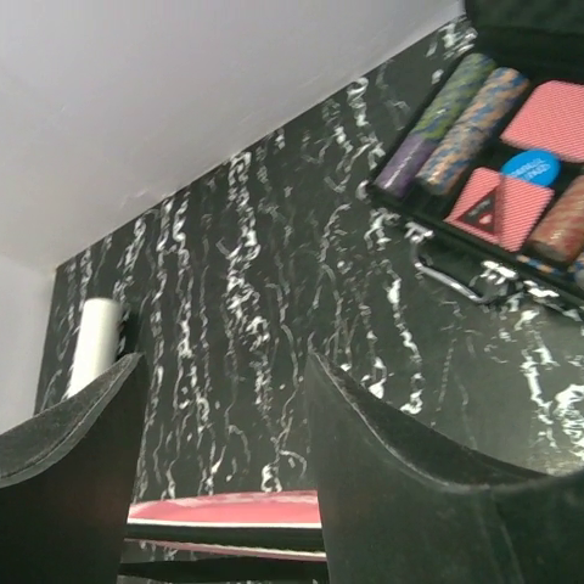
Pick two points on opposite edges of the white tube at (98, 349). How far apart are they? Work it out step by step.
Real size ≈ 6.3 cm
Endpoints: (76, 345), (114, 353)
Size in the image = √((114 - 76)² + (353 - 345)²) = 39 px
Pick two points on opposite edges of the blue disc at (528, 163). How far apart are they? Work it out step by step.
Real size ≈ 4.5 cm
Endpoints: (511, 158), (558, 173)
Size in the image = √((558 - 511)² + (173 - 158)²) = 49 px
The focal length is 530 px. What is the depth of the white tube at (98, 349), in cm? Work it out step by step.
Depth = focal length · real size / size in the image = 530 · 6.3 / 39 = 85.6 cm
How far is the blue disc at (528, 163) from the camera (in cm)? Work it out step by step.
Depth = focal length · real size / size in the image = 530 · 4.5 / 49 = 48.7 cm
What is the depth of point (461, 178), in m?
0.539
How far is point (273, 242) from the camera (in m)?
0.726
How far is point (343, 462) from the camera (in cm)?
9.7
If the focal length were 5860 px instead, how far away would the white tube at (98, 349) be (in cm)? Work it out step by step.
Depth = focal length · real size / size in the image = 5860 · 6.3 / 39 = 946.6 cm
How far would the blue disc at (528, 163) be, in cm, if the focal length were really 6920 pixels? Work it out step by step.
Depth = focal length · real size / size in the image = 6920 · 4.5 / 49 = 635.5 cm
